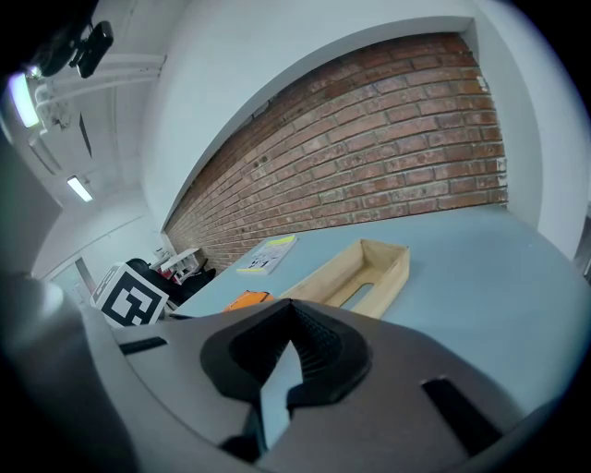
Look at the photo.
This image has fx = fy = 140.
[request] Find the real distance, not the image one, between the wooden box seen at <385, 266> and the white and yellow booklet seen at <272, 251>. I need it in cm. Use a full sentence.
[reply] The Euclidean distance from the wooden box seen at <385, 266> to the white and yellow booklet seen at <272, 251> measures 45.3 centimeters.
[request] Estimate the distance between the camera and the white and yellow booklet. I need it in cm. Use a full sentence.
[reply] The white and yellow booklet appears at a camera distance of 61.4 centimeters.
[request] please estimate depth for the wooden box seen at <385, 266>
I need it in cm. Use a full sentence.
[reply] From the lens, the wooden box seen at <385, 266> is about 27.1 centimeters away.
